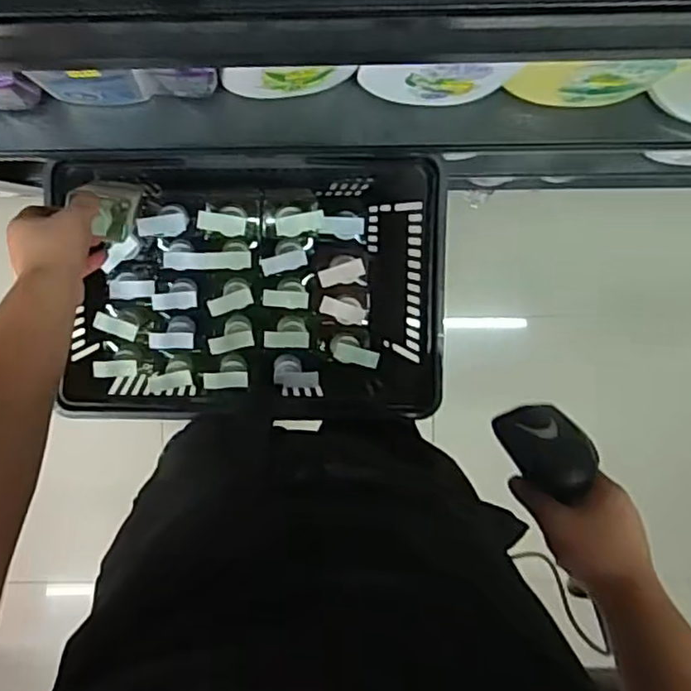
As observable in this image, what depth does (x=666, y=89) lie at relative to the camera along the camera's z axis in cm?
52.8

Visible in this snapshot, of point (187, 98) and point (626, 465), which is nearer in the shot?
point (187, 98)

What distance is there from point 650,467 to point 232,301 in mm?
1344

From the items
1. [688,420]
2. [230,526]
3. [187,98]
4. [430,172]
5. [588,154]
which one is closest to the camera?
[230,526]

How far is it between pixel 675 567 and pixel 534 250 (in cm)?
81.2

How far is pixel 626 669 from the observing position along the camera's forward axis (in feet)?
1.781

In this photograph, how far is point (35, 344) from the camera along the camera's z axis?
47.0 centimetres

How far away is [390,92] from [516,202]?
1.246 metres

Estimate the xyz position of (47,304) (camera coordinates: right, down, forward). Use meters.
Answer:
(-0.246, -0.035, 0.493)

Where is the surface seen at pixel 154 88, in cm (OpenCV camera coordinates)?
(-15.3, -20.8, 47.5)

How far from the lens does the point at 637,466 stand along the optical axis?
5.814ft

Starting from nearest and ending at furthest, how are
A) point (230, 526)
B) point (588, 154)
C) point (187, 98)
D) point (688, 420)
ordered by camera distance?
point (230, 526), point (187, 98), point (588, 154), point (688, 420)

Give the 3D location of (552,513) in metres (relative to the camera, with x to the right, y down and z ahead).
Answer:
(0.172, 0.140, 0.623)

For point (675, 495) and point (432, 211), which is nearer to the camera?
point (432, 211)

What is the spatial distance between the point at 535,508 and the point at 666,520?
1.291 meters

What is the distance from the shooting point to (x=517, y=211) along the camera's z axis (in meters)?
1.694

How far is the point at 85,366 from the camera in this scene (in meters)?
0.770

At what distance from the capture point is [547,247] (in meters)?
1.704

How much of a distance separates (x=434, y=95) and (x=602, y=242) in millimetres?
1276

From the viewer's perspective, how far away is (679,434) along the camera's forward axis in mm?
1720

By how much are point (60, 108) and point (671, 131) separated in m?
0.516

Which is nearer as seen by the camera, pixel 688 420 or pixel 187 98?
pixel 187 98

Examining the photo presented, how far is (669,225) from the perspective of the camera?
1557 millimetres
